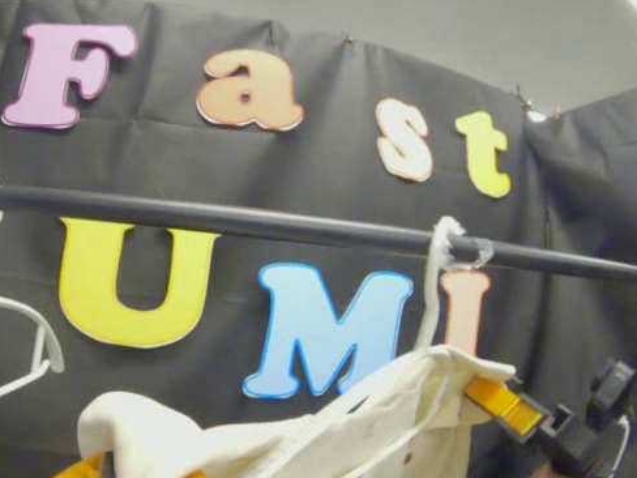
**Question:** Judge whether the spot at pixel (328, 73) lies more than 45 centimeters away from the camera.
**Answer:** yes

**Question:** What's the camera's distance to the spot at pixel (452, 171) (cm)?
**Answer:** 108.1 centimeters

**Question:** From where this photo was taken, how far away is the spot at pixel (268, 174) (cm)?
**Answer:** 86.5 centimeters

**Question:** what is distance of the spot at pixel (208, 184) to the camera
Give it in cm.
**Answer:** 80.8 centimeters

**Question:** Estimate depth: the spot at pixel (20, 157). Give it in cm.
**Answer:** 64.3 centimeters

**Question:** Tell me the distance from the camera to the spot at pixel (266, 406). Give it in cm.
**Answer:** 77.5 centimeters

